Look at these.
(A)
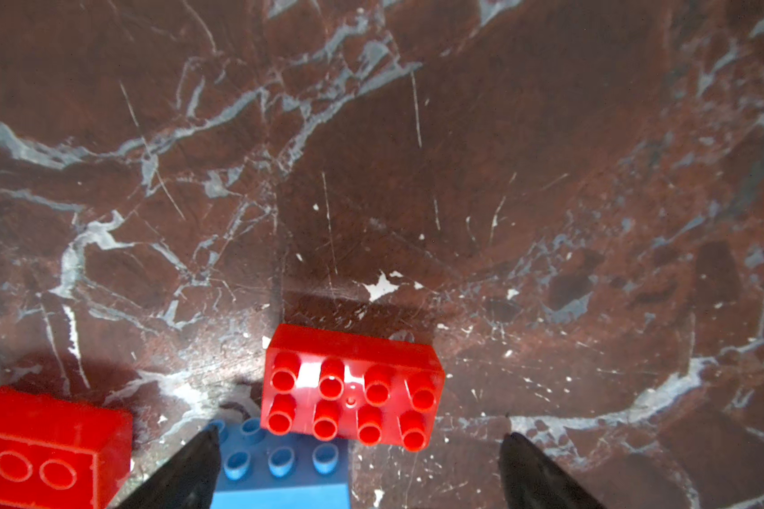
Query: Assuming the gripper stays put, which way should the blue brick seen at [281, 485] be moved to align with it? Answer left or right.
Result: right
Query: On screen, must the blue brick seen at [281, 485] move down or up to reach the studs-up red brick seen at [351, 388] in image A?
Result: up
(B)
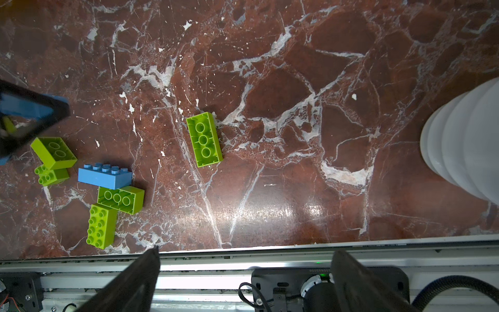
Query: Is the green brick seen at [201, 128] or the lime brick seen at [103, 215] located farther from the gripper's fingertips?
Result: the lime brick
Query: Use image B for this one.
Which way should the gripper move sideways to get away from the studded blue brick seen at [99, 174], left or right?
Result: right
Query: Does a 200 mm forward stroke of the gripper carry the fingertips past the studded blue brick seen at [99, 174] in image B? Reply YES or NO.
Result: YES
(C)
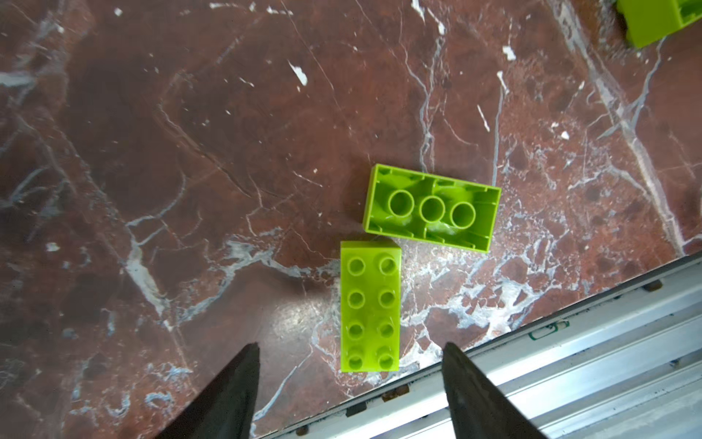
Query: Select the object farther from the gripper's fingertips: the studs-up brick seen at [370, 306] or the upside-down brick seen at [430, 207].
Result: the upside-down brick
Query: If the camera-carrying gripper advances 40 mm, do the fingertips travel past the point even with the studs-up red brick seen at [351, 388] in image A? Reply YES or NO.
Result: YES
